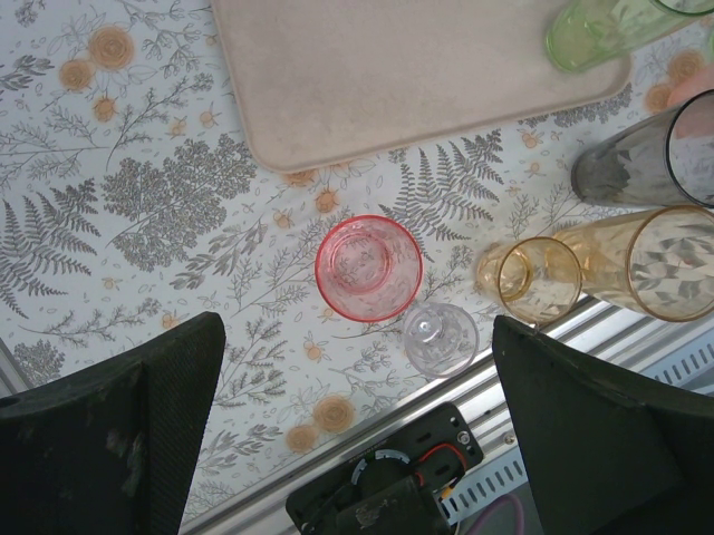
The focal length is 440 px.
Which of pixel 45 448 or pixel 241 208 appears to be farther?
pixel 241 208

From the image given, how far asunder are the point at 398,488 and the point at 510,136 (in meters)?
0.339

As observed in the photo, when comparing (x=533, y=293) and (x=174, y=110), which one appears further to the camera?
(x=533, y=293)

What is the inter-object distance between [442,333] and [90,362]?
0.344 metres

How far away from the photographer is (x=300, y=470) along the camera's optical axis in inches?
17.33

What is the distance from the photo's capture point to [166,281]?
0.417 metres

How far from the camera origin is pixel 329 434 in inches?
17.29

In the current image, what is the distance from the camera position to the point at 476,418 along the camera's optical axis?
1.475 ft

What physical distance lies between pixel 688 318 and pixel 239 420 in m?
0.389

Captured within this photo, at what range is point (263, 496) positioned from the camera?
439 millimetres

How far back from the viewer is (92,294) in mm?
413

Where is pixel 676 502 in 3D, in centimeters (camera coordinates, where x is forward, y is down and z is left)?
(6.5, 3.5, -4.9)

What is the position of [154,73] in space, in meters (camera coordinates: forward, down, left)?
(0.403, -0.182, 0.184)

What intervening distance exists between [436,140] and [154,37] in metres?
0.282

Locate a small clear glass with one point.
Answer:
[441, 340]

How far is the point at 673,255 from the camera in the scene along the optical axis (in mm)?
338

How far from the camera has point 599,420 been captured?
8.3cm

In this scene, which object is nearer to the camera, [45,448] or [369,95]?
[45,448]

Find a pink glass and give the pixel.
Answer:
(368, 269)
